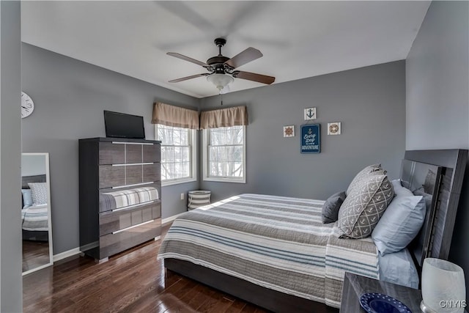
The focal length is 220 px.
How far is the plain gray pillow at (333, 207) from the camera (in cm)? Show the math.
Edges: (337, 192), (325, 223)
Actual size ≈ 30.7 cm
Size in the image = √((337 - 325)² + (223 - 192)²) = 33 px
Distance from the camera = focal length × actual size / size in the image = 220 × 30.7 / 33 = 204.7 cm
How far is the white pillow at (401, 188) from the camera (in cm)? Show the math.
Edges: (393, 180), (408, 196)
Actual size ≈ 17.6 cm
Size in the image = √((408 - 393)² + (196 - 180)²) = 22 px
Distance from the camera = focal length × actual size / size in the image = 220 × 17.6 / 22 = 176.0 cm
